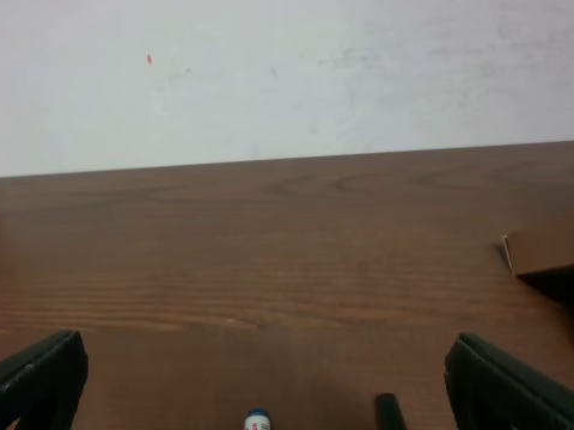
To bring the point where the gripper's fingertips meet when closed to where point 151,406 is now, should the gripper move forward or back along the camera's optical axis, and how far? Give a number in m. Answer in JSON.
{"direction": "forward", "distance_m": 0.171}

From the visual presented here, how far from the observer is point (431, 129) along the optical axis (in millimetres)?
592

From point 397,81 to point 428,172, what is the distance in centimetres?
13.6

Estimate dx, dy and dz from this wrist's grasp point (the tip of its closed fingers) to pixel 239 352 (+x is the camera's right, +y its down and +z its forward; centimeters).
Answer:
(-3.0, 7.4, 20.7)

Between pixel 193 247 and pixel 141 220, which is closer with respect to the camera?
pixel 193 247

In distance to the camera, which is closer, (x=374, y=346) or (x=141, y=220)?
(x=374, y=346)

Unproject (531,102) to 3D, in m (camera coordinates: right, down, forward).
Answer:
(0.346, -0.161, 0.570)

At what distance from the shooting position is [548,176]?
0.513 m

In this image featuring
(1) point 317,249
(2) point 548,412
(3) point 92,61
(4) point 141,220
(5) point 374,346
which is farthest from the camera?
(3) point 92,61

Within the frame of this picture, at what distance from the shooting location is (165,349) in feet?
1.014

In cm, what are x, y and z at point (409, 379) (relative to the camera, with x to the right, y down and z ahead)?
(8.5, 11.5, 27.6)

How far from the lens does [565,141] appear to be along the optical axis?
0.601 m

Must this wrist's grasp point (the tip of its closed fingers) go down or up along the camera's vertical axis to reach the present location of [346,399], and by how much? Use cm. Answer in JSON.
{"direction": "down", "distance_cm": 9.1}

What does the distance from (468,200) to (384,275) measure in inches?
7.14

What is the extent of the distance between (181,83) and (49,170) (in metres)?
0.292

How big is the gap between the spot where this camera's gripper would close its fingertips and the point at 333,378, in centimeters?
20.6

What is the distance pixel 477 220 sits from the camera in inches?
17.30

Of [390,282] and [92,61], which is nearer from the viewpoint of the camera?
[390,282]

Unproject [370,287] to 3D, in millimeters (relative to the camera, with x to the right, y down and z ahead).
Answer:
(75, 66, 359)

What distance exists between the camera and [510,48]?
532mm

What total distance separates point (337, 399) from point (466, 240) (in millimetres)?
230

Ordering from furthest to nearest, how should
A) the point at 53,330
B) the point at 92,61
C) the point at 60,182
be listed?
the point at 60,182 > the point at 92,61 > the point at 53,330

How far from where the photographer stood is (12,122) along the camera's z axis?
59.9 cm

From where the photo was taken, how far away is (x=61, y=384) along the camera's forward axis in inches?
3.29

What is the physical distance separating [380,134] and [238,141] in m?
0.218

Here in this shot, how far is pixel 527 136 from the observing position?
23.49 inches

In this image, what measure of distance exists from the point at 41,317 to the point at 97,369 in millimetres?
102
